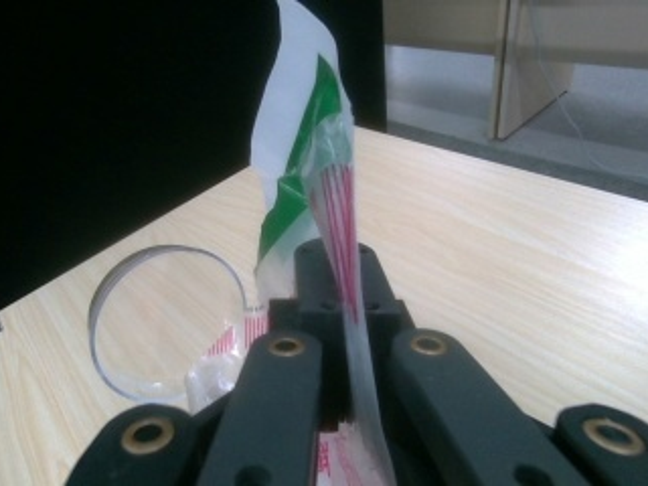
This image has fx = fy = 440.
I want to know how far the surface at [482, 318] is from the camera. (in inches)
14.2 in

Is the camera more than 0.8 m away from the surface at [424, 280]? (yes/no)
No

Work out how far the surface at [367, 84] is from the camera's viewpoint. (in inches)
52.0 in

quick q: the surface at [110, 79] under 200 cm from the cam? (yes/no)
Yes

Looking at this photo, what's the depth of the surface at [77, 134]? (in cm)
98.7 cm

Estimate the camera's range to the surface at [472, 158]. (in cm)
53.8 cm

